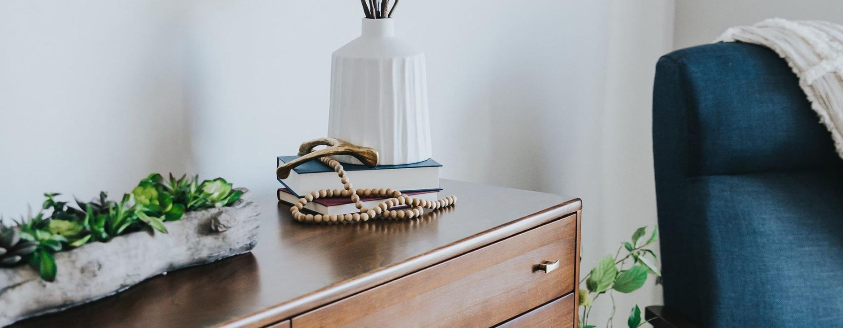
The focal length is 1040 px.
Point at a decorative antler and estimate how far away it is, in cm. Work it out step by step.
Position in the image: (329, 151)
Endpoints: (276, 169), (376, 150)
Apparent size = sqrt((376 - 276)^2 + (169 - 150)^2) = 102 px
Real size ≈ 14.9 cm
Depth = focal length * real size / apparent size = 1040 * 14.9 / 102 = 151.9 cm
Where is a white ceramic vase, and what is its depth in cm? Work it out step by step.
Position in the image: (380, 96)
Endpoints: (365, 18), (394, 164)
Apparent size = sqrt((394 - 365)^2 + (164 - 18)^2) = 149 px
Real size ≈ 21.9 cm
Depth = focal length * real size / apparent size = 1040 * 21.9 / 149 = 152.9 cm
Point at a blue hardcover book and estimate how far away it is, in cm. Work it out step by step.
Position in the image: (362, 176)
Endpoints: (279, 180), (438, 176)
Apparent size = sqrt((438 - 279)^2 + (180 - 176)^2) = 159 px
Real size ≈ 23.1 cm
Depth = focal length * real size / apparent size = 1040 * 23.1 / 159 = 151.1 cm
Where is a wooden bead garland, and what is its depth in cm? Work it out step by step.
Position in the image: (359, 204)
Endpoints: (293, 204), (455, 202)
Apparent size = sqrt((455 - 293)^2 + (204 - 202)^2) = 162 px
Real size ≈ 22.8 cm
Depth = focal length * real size / apparent size = 1040 * 22.8 / 162 = 146.4 cm
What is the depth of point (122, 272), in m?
1.155
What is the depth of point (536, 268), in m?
1.495
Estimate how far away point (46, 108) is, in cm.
138.4
